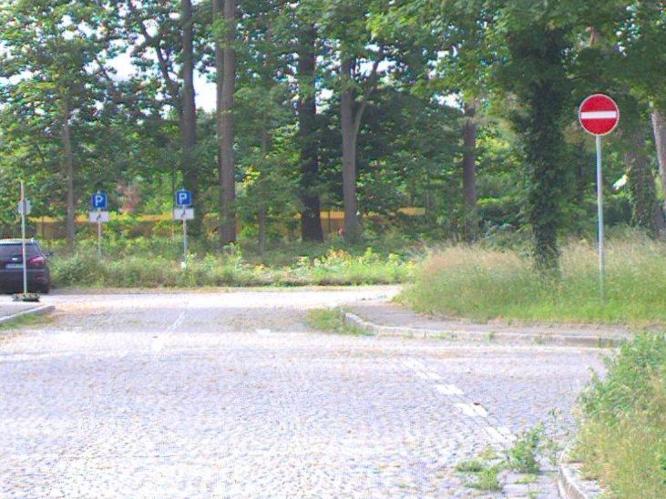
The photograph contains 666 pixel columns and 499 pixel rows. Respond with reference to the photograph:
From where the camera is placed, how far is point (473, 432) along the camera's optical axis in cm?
2272

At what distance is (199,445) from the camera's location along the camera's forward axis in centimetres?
2144

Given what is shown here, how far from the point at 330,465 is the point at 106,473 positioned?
145 cm

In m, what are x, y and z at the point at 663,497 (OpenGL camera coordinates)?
(1.66, -1.24, -15.67)

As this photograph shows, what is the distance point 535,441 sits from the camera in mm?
21796

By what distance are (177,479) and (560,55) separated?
32.4 meters

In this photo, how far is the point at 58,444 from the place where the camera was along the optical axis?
2173 centimetres

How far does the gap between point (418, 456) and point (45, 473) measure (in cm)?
264

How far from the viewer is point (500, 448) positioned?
2118cm

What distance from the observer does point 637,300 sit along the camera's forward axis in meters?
45.0

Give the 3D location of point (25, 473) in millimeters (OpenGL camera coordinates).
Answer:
(-1900, -1377, -19266)

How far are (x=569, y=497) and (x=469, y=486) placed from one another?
0.93 m

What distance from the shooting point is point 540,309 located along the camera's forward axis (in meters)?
47.3

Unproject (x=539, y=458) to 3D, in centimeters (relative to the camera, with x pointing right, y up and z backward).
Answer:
(129, -129, -1939)

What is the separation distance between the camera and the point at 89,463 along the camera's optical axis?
20.1m

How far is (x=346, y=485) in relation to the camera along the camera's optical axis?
60.4 ft

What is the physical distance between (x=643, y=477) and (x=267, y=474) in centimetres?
337
